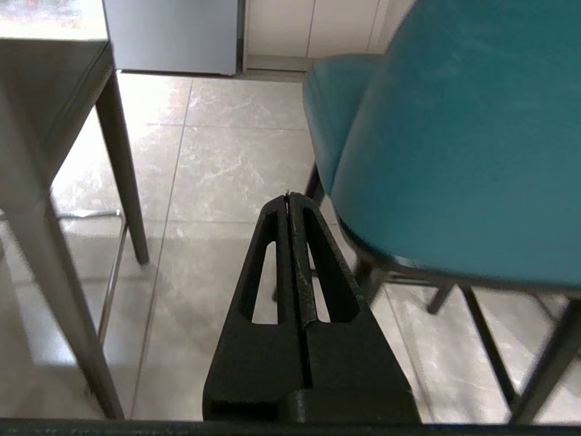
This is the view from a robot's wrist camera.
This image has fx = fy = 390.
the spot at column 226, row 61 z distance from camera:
198.4 centimeters
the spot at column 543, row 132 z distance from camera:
23.6 centimeters
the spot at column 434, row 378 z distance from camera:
89.1 centimeters
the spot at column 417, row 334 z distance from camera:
97.5 centimeters
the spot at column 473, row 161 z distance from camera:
26.1 centimeters
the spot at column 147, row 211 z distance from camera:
117.9 centimeters
